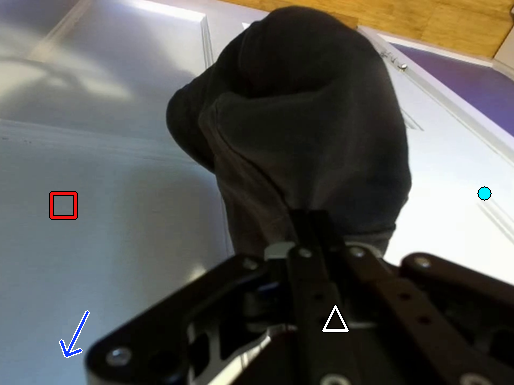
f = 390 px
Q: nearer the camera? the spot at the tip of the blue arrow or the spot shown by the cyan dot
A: The spot at the tip of the blue arrow, I think.
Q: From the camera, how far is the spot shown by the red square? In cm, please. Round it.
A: That's 36 centimetres.
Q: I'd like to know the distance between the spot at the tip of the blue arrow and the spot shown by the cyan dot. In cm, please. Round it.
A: Looks like 55 centimetres.
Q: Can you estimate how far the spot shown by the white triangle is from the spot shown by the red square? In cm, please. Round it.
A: Just about 33 centimetres.
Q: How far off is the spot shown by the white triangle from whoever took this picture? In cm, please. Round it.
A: It's 9 centimetres away.
